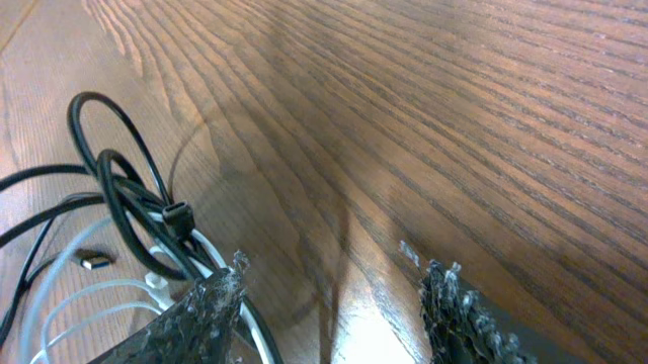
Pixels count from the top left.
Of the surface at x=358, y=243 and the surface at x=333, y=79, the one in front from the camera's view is the surface at x=358, y=243.
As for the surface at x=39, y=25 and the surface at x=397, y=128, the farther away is the surface at x=39, y=25.
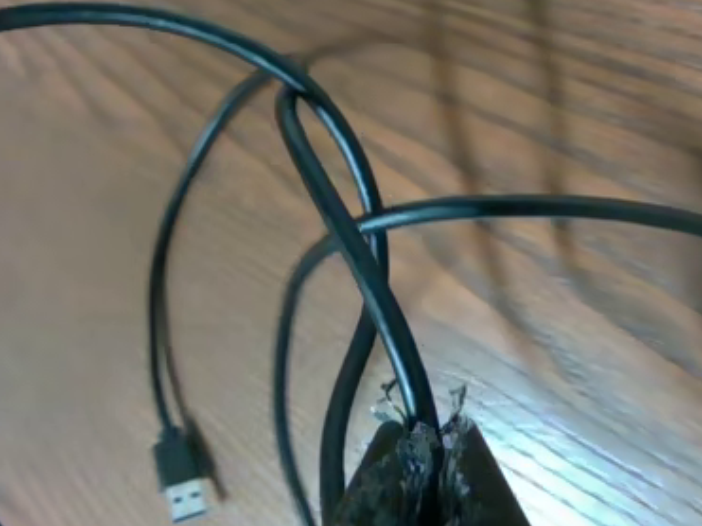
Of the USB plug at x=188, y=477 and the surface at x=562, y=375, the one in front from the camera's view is the surface at x=562, y=375.
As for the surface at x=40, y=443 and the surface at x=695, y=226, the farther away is the surface at x=40, y=443.
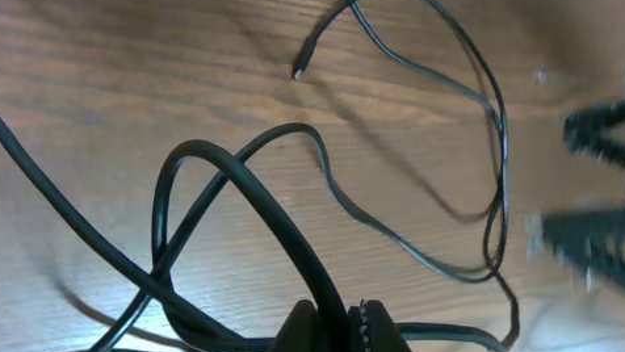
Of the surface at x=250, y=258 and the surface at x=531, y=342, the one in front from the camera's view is the surface at x=250, y=258.
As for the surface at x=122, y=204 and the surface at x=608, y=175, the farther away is the surface at x=608, y=175.
